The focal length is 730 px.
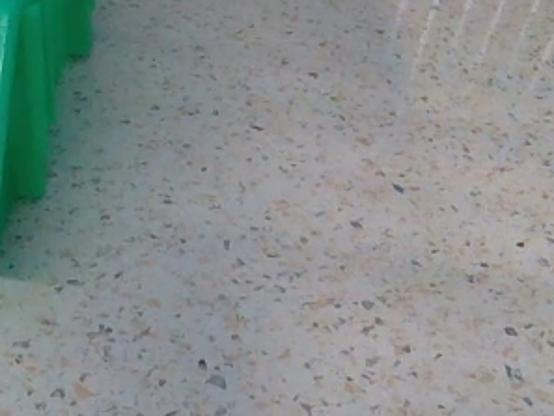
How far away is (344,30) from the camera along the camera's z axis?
34.9cm

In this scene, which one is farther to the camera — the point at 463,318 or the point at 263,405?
the point at 463,318

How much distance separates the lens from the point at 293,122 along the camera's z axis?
0.956ft

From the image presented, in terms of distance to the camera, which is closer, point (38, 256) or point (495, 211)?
point (38, 256)

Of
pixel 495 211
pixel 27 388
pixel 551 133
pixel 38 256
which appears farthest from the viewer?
pixel 551 133

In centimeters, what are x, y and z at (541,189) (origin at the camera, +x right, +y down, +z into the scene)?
(9.4, -0.6, 28.1)

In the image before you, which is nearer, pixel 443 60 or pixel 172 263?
pixel 172 263

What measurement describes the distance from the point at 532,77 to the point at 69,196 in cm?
20.8

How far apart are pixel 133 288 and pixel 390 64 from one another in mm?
169

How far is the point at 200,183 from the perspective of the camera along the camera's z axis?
258 mm

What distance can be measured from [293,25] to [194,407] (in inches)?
8.29

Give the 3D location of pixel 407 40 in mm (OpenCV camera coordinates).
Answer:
(57, -75, 350)

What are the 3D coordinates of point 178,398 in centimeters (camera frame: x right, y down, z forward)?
(-2.7, 5.1, 19.2)

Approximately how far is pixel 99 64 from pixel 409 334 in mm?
172

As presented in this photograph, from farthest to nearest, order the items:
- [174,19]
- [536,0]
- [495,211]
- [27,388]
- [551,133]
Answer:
[536,0], [174,19], [551,133], [495,211], [27,388]

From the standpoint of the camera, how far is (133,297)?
21.5 centimetres

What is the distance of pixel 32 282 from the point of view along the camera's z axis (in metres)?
0.21

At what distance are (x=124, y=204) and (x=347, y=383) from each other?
0.10 m

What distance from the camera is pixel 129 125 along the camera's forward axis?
0.910ft

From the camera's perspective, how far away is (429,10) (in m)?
0.37

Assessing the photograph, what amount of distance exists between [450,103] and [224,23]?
106 mm

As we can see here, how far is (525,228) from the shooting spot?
26.3 cm

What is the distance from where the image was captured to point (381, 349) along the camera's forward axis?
214 millimetres
